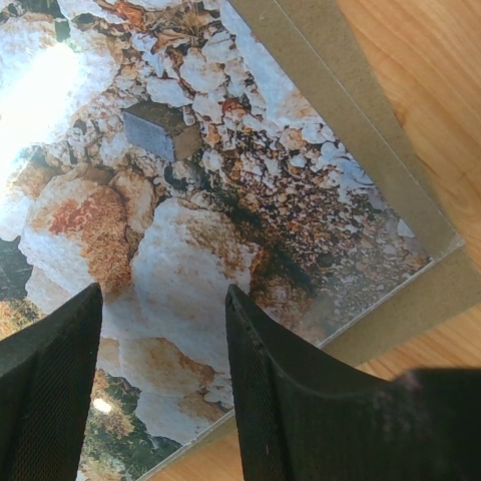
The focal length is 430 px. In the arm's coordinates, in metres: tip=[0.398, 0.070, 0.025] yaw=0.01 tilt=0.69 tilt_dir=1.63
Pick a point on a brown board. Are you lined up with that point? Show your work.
Brown board: at (411, 301)
Where the gripper would land if lowered vertically: (164, 290)
Error right in the image ≈ 0.087 m
Error up in the image ≈ -0.004 m
Image right, in the arm's axes = (cos(yaw), sin(yaw)) = (cos(0.01), sin(0.01)) = (1.000, 0.010)
Image up, in the arm's axes = (-sin(yaw), cos(yaw)) = (-0.010, 1.000)
Move = error right × image right + error up × image up = 0.087 × (1.000, 0.010) + (-0.004) × (-0.010, 1.000) = (0.087, -0.003) m
New position = tip + move = (0.398, 0.070) + (0.087, -0.003) = (0.485, 0.067) m
Length of the move = √(0.087² + (-0.003)²) = 0.087 m
Lined up (within 0.02 m)? 0.087 ≥ 0.02, so no
